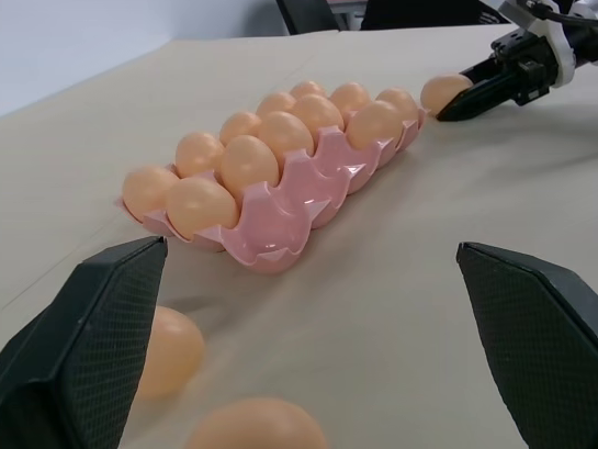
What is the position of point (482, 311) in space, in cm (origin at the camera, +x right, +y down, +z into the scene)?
(3.9, 1.9, 9.4)

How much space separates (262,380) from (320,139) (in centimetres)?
16.4

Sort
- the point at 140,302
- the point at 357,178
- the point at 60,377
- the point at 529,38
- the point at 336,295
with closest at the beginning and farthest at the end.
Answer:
the point at 60,377 → the point at 140,302 → the point at 336,295 → the point at 357,178 → the point at 529,38

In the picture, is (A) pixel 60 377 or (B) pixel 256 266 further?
(B) pixel 256 266

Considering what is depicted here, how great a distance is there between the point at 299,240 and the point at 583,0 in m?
0.338

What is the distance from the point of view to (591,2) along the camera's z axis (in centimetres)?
36.5

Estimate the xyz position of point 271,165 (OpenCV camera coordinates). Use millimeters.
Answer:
(-17, -37, 269)

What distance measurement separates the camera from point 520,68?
0.369 metres

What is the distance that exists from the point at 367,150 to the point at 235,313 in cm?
14.8

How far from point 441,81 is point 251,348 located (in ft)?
0.990

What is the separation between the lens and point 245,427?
137 mm

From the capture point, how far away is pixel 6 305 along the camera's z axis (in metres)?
0.252

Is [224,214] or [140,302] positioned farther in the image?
[224,214]

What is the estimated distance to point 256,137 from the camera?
1.006 feet

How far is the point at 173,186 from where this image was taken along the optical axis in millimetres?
254

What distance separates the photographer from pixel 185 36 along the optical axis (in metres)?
0.894

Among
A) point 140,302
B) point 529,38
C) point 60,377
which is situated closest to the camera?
point 60,377

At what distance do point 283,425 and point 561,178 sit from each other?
0.887ft

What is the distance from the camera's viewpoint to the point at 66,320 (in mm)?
62

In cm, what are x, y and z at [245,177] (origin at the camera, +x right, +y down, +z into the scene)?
(-3.2, -2.8, 26.0)

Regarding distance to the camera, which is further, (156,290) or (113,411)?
(156,290)

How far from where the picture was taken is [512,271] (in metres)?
0.081

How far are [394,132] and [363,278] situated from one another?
0.125m
